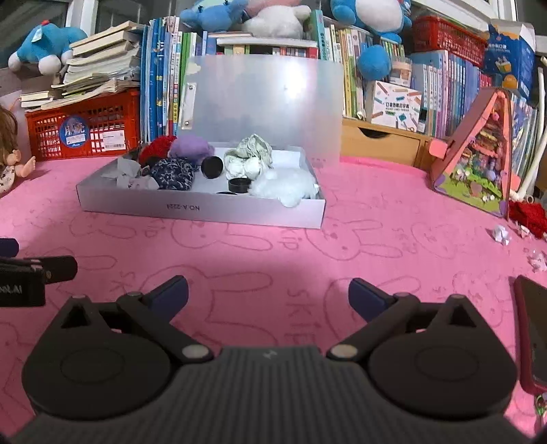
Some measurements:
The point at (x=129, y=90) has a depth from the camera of 16.3 in.
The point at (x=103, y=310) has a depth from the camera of 2.9 in.
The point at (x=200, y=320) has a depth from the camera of 6.3 in.
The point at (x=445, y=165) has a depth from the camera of 15.8 in.
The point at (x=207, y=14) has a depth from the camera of 16.3 in.
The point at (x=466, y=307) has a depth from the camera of 2.6 in.
